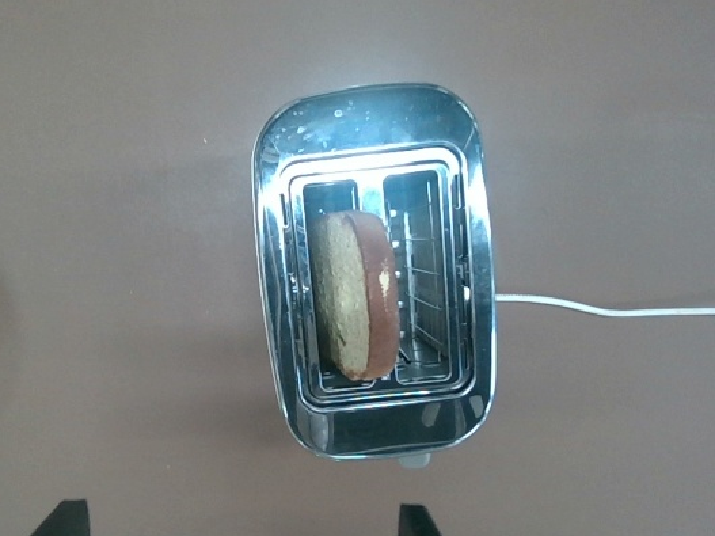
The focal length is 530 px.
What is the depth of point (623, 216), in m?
0.511
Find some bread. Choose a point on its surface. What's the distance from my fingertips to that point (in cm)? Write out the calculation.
Where the fingertips would meet: at (249, 516), depth: about 16.4 cm
Bread: at (349, 242), depth: about 30.9 cm
Ahead = object depth - fingertip depth = 30.9 - 16.4 = 14.5 cm
Right of the fingertips: about 4.9 cm
Down from the fingertips: about -10.8 cm
Total distance = sqrt(ahead^2 + right^2 + down^2) = sqrt(14.5^2 + 4.9^2 + (-10.8)^2) = 18.7 cm
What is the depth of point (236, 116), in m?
0.507
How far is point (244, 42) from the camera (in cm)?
49.7
